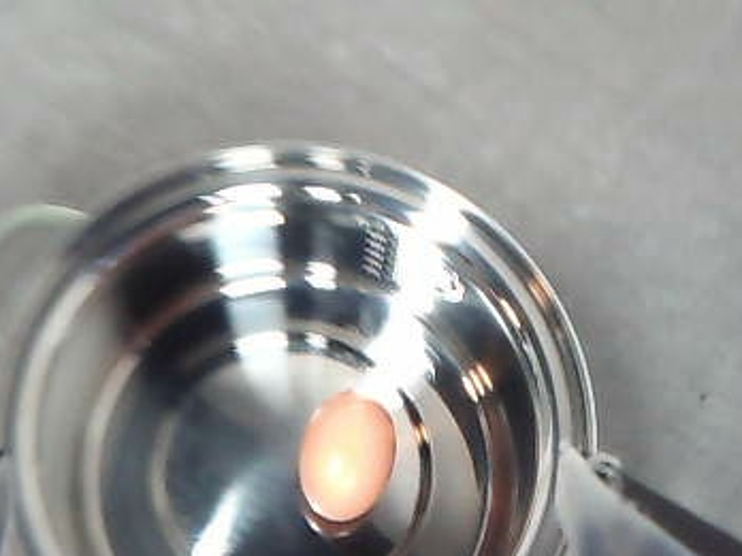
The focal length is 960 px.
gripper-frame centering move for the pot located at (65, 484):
3.7 inches left; 5.5 inches down
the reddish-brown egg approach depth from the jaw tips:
9.3 inches
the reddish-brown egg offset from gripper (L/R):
0.8 inches right
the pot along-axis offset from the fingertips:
8.3 inches
